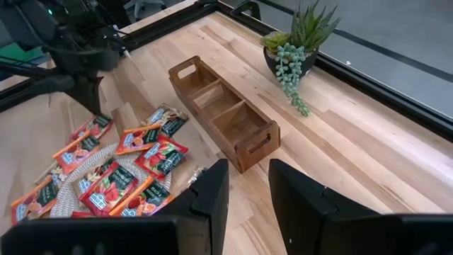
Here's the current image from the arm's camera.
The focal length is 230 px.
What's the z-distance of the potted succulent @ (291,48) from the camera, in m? The camera is 0.39 m from the potted succulent @ (291,48).
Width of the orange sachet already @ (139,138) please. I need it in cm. Looks like 7 cm.
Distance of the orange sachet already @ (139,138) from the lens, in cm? 41 cm.
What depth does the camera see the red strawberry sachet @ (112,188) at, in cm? The depth is 35 cm.
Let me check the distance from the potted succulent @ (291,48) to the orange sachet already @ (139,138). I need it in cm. That's roughly 31 cm.
